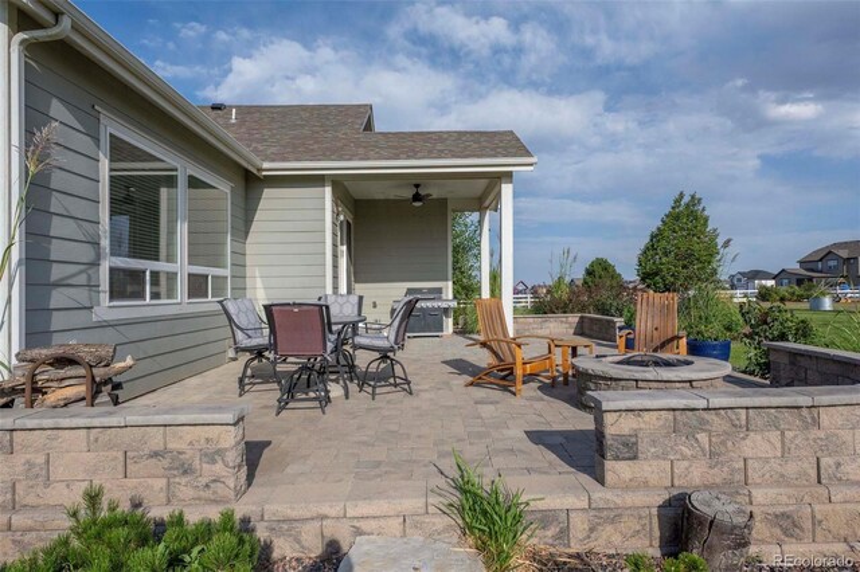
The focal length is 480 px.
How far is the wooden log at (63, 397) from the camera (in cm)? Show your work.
Endpoints: (34, 403), (85, 393)
True size ≈ 29.9 cm
Size in the image = √((85 − 34)² + (403 − 393)²) = 52 px
Distance from the camera = focal length × true size ÷ size in the image = 480 × 29.9 ÷ 52 = 276.0 cm
